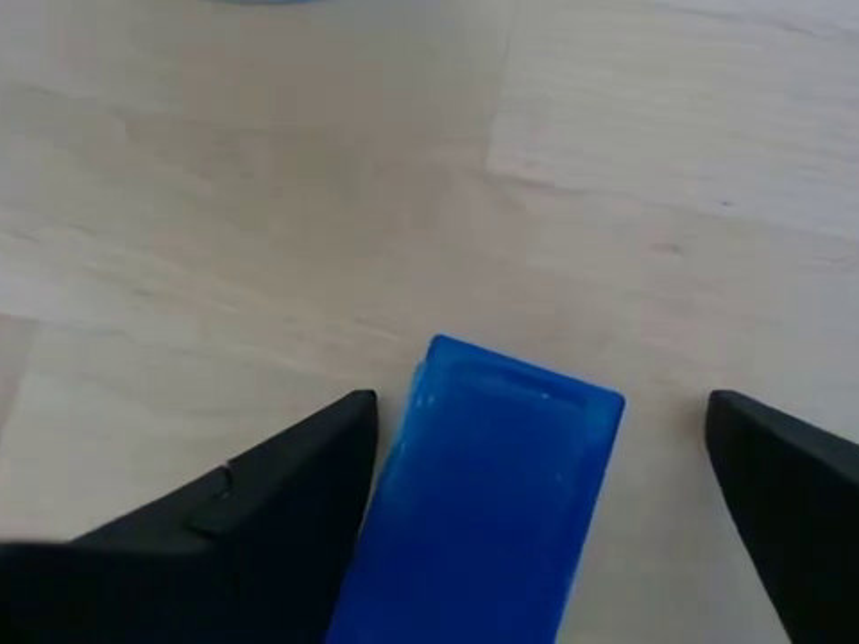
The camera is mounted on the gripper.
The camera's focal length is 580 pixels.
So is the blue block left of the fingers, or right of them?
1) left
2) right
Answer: 1)
